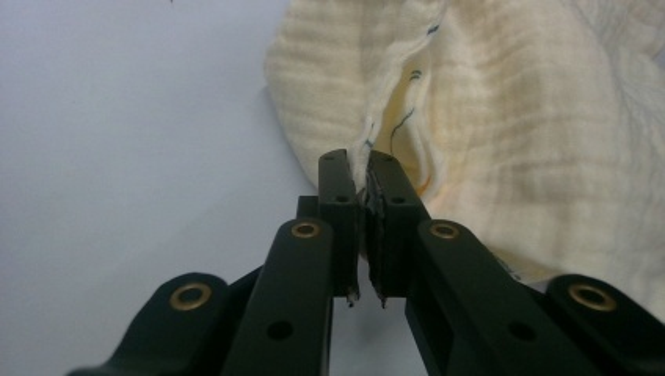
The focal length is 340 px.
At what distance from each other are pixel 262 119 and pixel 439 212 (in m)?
0.08

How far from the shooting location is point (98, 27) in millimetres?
156

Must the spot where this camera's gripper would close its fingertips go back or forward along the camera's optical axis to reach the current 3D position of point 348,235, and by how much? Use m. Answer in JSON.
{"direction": "back", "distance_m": 0.028}

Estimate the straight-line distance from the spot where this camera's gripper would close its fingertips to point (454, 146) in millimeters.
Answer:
48

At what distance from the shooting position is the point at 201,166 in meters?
0.13

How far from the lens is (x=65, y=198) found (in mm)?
123

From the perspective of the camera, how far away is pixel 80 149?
0.13 m

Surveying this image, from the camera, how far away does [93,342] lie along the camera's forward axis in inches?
4.15

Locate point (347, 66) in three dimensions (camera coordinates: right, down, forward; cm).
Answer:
(0.6, -4.9, 13.7)

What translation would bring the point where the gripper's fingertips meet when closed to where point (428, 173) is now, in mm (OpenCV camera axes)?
(24, -7, 9)

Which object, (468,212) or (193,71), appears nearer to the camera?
(468,212)

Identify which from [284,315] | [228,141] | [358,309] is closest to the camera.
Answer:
[284,315]

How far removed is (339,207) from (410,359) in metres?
0.07

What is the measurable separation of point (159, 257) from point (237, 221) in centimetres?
2.9

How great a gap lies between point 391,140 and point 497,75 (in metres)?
0.06

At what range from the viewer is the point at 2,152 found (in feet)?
0.42

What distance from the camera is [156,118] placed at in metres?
0.14

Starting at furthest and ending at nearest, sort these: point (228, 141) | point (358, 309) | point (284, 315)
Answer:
point (228, 141) > point (358, 309) > point (284, 315)

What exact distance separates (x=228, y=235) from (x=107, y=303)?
0.04m

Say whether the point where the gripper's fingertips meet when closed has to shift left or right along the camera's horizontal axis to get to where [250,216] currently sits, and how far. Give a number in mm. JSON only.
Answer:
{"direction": "left", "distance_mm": 41}

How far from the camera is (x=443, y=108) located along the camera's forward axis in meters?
0.14

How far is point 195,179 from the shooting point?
5.16 inches

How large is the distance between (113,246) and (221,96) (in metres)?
0.07

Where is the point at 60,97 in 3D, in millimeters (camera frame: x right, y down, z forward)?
(-112, -37, 139)

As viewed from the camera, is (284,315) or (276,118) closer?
(284,315)

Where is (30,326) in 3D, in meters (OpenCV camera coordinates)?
(-0.094, 0.043, 0.105)

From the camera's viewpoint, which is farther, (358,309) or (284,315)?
(358,309)
